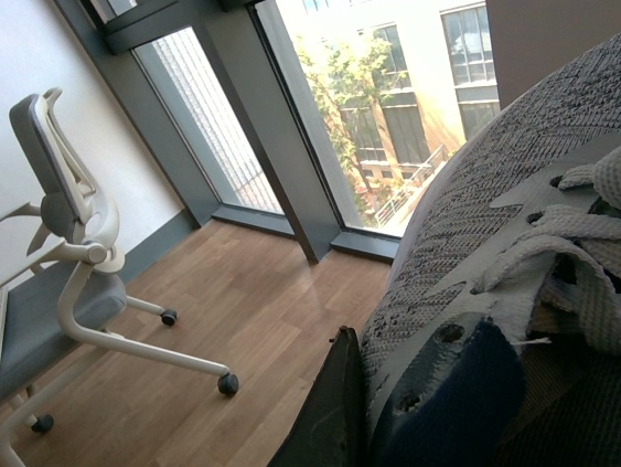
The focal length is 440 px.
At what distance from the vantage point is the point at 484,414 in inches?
2.37

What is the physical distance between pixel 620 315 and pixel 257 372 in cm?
114.0

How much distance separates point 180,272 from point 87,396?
57.3 cm

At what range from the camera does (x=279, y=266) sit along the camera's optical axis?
1.522 metres

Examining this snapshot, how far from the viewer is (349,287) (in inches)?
50.85

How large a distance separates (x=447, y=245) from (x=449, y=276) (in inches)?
0.50

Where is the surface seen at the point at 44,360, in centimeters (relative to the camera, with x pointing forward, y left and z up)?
(88.2, 53.5, -25.6)

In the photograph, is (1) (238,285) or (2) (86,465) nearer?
(2) (86,465)

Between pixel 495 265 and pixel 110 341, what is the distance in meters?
0.999

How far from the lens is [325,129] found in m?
1.399

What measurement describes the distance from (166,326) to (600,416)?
1525 mm

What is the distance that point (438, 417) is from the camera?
60 mm

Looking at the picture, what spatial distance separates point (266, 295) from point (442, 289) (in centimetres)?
134.2

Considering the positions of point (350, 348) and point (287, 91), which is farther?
point (287, 91)

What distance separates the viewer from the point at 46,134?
868 millimetres

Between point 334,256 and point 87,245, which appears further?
point 334,256

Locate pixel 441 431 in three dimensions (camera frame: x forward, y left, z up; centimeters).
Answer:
(6.0, -1.8, -2.7)

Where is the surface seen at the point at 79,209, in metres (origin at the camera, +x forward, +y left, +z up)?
(0.891, 0.463, 0.049)

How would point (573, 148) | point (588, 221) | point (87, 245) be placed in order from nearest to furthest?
point (588, 221) < point (573, 148) < point (87, 245)

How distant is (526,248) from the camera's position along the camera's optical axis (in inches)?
3.17

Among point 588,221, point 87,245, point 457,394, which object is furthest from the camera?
point 87,245

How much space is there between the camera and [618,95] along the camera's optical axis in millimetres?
114

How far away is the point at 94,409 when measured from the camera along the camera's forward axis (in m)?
1.264
